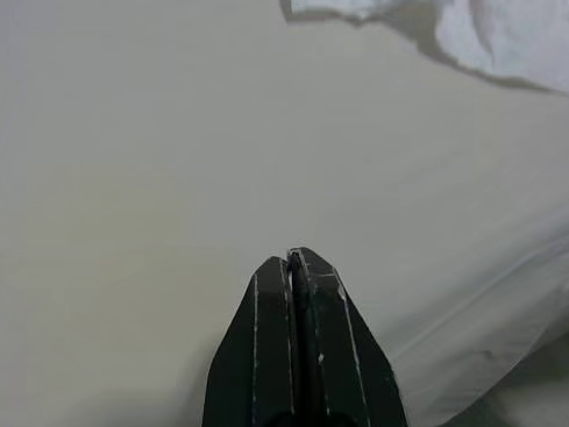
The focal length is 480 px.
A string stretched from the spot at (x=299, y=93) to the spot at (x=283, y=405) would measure 0.211 meters.
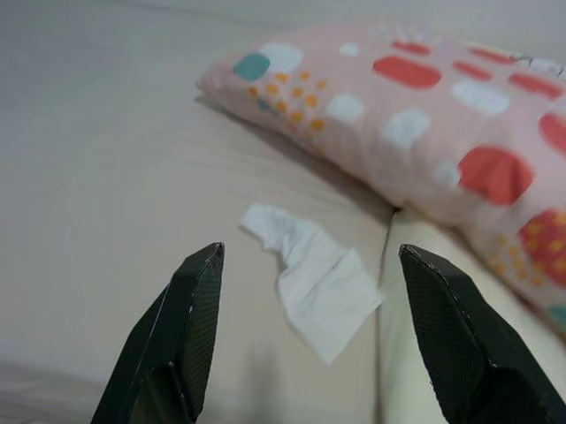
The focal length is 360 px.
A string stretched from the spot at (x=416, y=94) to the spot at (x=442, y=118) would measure 0.042 meters.
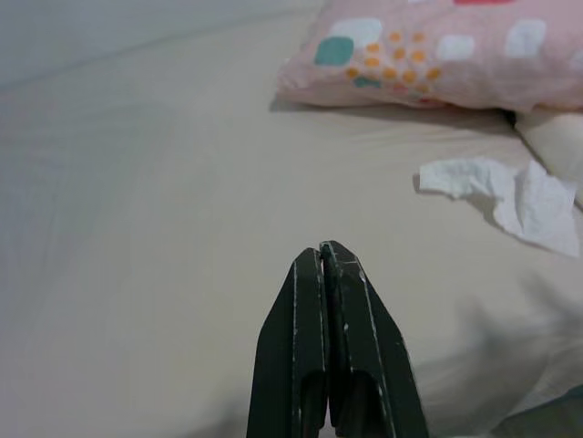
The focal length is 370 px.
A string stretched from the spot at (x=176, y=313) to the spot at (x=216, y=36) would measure 0.668 meters.
